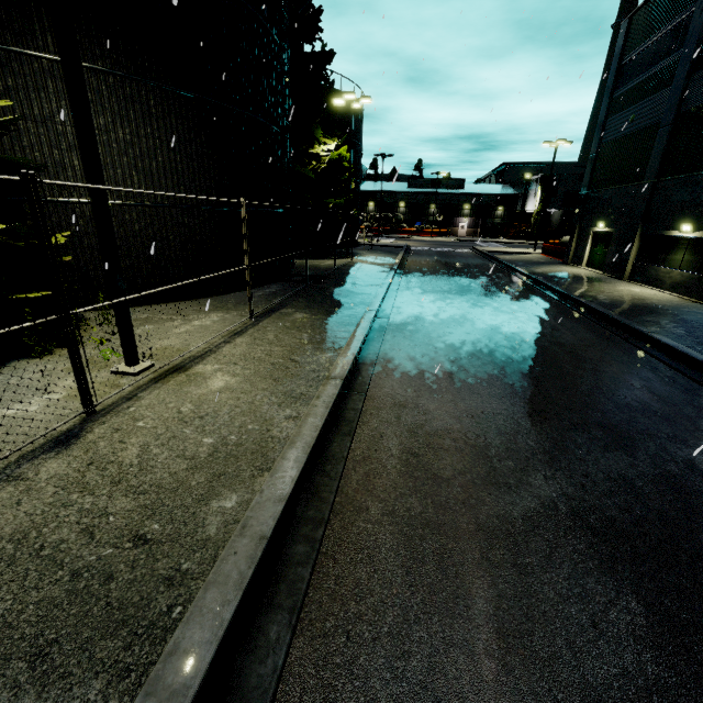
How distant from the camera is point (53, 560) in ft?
10.7

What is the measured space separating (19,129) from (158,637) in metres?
11.3

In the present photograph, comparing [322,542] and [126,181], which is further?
[126,181]

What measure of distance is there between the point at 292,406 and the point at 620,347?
28.4 feet

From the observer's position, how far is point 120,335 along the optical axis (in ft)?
20.6

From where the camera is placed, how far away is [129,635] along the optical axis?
2766 mm

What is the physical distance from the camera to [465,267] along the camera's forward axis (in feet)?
78.6

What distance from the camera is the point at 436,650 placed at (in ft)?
8.42

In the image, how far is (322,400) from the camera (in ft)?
17.7

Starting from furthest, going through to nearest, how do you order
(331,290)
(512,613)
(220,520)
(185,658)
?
(331,290), (220,520), (512,613), (185,658)

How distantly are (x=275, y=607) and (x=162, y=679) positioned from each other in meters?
0.83

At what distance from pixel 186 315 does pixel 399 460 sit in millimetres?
8076

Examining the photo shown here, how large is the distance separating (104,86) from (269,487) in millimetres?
11130

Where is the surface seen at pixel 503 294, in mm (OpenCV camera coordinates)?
(6634, -2467, 15328)

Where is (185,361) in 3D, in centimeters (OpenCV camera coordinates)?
(-333, 21, 704)

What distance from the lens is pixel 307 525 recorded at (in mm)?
3475

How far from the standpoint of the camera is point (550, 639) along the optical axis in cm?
266

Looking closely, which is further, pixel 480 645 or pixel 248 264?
pixel 248 264

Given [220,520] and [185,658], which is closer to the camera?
[185,658]

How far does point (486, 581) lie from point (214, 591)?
2.25 metres

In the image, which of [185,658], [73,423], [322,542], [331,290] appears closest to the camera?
[185,658]

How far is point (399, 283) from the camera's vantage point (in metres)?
16.6

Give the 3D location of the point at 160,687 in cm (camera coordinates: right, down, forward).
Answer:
(-113, 199, 209)
